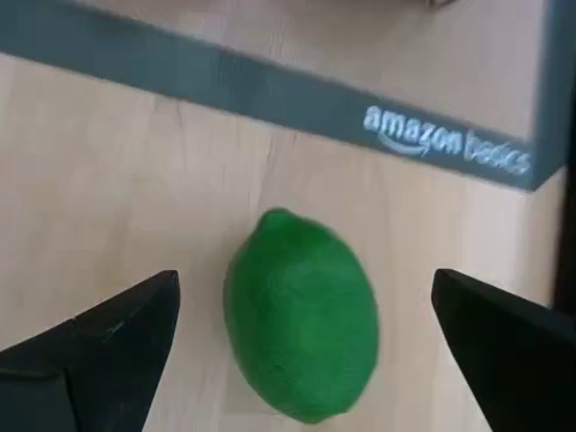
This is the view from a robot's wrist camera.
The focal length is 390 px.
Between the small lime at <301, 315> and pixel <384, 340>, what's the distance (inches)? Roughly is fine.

3

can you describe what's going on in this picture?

a green, lime-shaped object is sitting on a light wooden-looking surface, between two dark gripper fingers. behind it there's a dark grey strip with amazon basics printed on it in pale letters. the picture is a bit blurry.

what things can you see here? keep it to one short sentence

a green lime-like object, a dark strip with amazon basics printed on it, a pale wooden-looking surface and two black gripper fingers.

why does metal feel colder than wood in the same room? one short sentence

metal conducts heat away from your hand faster than wood does.

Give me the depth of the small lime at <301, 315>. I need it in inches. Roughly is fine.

4

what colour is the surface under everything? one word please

beige

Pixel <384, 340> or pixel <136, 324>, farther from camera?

pixel <384, 340>

